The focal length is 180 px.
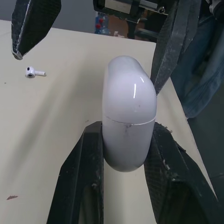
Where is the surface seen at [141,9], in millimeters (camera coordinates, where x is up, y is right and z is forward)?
(70, 20, 125)

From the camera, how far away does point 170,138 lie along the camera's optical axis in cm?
7.3

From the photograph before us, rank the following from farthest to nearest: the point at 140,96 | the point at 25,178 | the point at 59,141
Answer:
the point at 59,141 → the point at 25,178 → the point at 140,96

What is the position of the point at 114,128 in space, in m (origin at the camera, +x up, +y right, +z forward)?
(-0.006, 0.001, 0.067)

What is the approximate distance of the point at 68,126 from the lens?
203mm

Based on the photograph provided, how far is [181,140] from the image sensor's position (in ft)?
0.695

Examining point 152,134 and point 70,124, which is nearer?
point 152,134

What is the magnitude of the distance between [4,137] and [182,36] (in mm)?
177

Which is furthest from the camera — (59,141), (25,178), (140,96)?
(59,141)

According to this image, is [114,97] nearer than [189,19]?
Yes

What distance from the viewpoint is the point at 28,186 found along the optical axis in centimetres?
14.3

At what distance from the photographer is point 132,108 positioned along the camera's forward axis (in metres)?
0.063

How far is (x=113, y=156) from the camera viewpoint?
0.073 m

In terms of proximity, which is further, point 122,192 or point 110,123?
point 122,192

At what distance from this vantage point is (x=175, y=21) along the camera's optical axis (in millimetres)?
88

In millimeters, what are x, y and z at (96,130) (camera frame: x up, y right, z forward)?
(-8, -7, 79)

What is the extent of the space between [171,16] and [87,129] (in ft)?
0.234

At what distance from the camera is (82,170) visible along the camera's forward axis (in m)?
0.061

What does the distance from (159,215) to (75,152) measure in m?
0.039

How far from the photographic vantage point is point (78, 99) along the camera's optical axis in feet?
0.814

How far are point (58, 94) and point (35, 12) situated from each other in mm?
163

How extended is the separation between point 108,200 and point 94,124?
0.086 metres

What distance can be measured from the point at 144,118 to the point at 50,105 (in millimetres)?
188
